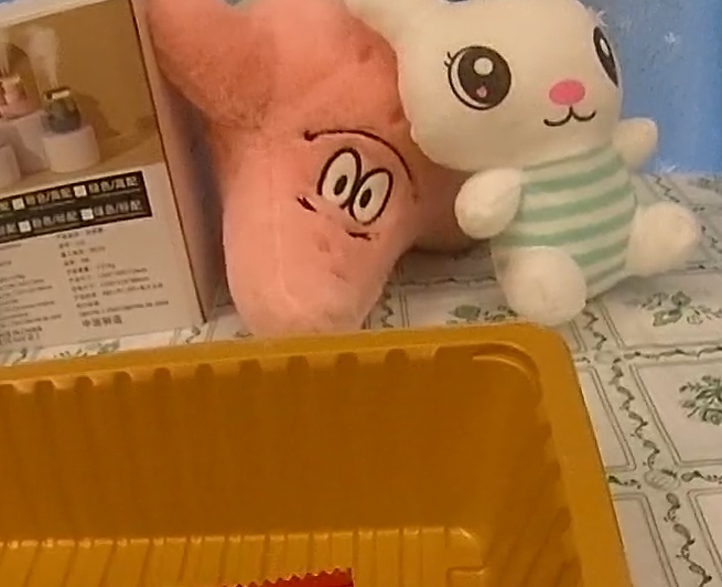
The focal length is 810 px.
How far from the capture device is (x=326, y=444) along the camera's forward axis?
26.8 cm

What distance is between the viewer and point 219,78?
1.308ft

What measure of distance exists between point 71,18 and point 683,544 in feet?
1.128

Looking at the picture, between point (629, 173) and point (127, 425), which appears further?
point (629, 173)

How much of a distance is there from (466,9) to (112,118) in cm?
17.6

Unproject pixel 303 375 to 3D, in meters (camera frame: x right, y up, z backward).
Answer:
(-0.018, -0.026, -0.261)

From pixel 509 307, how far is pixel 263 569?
0.181m

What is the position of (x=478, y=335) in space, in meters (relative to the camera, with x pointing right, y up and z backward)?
(0.037, -0.012, -0.258)

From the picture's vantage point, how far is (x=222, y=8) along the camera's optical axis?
0.395 meters

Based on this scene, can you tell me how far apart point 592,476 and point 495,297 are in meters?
0.232

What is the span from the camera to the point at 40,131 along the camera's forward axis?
0.387m

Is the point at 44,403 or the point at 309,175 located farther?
the point at 309,175

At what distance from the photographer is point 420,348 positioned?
25.7 centimetres

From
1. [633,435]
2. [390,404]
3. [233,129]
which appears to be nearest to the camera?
[390,404]

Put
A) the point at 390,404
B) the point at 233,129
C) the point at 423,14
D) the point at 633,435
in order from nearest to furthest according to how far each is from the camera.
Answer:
the point at 390,404 → the point at 633,435 → the point at 423,14 → the point at 233,129

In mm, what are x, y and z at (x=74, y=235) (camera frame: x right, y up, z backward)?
(-146, 34, -412)

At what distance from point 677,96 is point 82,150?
16.24 inches

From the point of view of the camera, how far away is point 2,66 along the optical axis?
371mm

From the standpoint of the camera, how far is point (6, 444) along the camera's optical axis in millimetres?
274

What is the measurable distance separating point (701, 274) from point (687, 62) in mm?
201

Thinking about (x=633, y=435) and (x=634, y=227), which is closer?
(x=633, y=435)

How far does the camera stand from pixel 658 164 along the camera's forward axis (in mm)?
589

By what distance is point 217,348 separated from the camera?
0.874ft
